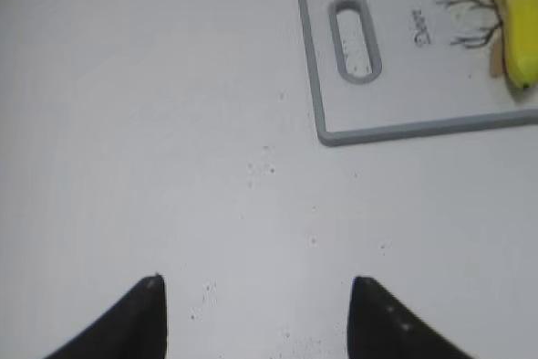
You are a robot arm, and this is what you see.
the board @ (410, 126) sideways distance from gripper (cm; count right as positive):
13.8
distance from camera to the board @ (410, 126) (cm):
39.4
